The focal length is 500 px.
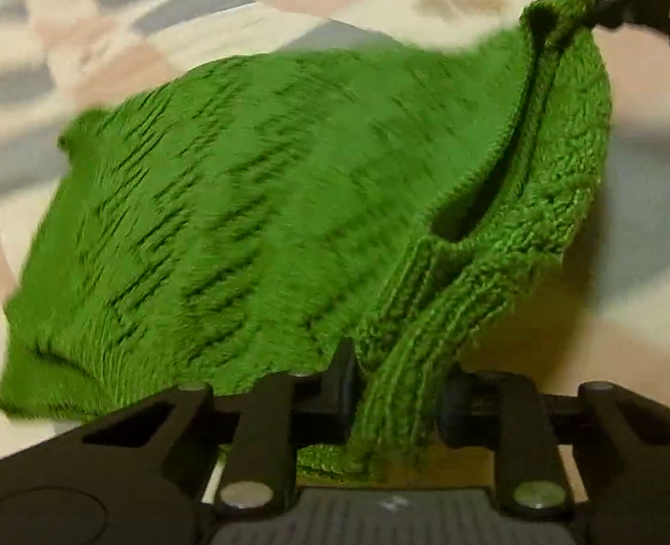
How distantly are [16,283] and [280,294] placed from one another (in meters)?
0.252

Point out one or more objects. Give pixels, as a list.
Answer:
- green sweater (269, 233)

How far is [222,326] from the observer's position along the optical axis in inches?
8.95

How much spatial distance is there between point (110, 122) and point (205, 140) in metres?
0.116

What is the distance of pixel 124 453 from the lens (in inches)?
2.86

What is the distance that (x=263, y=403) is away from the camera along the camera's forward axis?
0.312 feet

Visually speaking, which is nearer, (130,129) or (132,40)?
(130,129)

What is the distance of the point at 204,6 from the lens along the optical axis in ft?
1.807

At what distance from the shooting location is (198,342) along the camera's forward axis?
0.741ft

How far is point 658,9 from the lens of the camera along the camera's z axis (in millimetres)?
180

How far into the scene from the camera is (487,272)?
0.141m

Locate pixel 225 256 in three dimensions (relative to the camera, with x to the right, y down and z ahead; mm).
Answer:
(-54, -8, 246)

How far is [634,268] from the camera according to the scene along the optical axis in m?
0.208

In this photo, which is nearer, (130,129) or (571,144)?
(571,144)

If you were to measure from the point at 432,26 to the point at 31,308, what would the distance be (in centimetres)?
37.2

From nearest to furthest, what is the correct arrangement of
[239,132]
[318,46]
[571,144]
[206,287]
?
[571,144], [206,287], [239,132], [318,46]

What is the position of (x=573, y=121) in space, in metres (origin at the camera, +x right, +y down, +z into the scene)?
(0.096, -0.061, 0.182)

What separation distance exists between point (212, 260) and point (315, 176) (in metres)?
0.068
